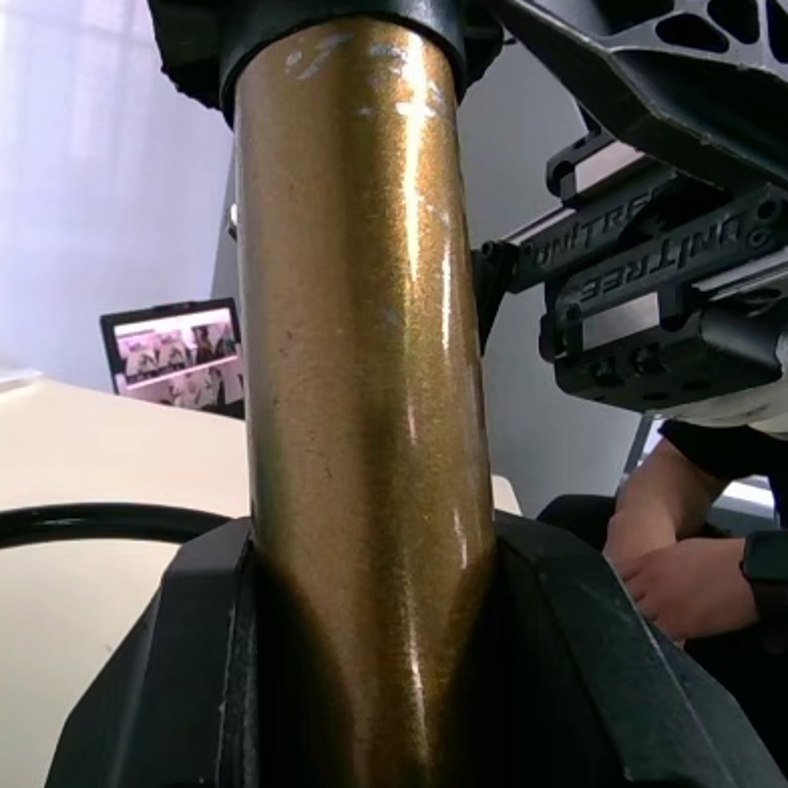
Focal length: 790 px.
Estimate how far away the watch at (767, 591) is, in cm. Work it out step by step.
True span ≈ 8.3 cm
Edge pixels: (762, 628), (776, 532)
Apparent span = √((776 - 762)² + (628 - 532)²) = 97 px
Depth = focal length · true span / apparent span = 790 · 8.3 / 97 = 67.6 cm
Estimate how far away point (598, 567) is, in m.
0.07
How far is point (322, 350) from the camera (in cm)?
7.6
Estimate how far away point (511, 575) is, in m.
0.07
